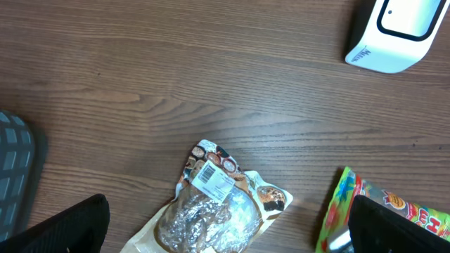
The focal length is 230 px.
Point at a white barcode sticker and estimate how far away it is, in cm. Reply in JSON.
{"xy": [213, 182], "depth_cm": 30.6}
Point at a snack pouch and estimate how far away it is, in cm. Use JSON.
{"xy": [226, 206], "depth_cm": 30.1}
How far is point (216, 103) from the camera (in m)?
0.351
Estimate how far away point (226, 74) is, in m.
0.356
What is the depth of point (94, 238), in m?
0.085
